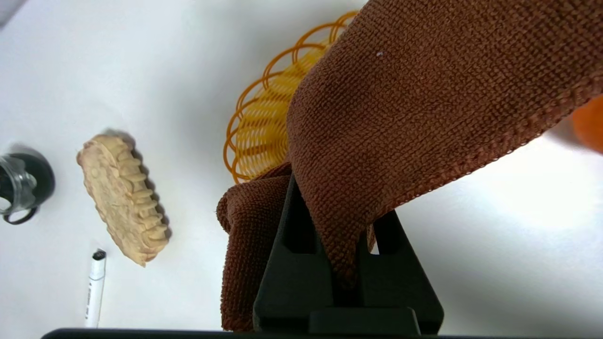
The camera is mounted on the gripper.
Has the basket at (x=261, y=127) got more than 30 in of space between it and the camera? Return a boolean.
false

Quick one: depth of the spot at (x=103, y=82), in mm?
It's 374 mm away.

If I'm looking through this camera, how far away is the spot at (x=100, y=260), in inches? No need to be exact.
Close to 16 in.

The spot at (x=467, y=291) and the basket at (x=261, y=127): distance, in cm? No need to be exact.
24 cm or so.

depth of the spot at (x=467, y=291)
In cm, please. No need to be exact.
28 cm from the camera.

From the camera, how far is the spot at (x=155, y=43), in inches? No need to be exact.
Depth: 13 in.

